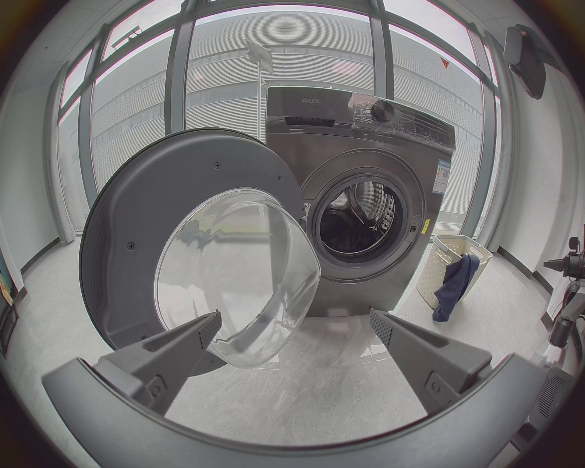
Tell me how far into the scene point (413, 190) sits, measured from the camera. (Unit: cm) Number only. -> 40.5
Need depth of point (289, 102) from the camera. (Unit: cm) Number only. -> 30.8
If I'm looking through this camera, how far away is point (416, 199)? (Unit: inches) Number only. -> 16.4
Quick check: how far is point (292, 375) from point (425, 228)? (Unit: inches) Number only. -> 27.7
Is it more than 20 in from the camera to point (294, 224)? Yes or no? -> no
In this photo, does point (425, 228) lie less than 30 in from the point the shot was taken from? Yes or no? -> yes
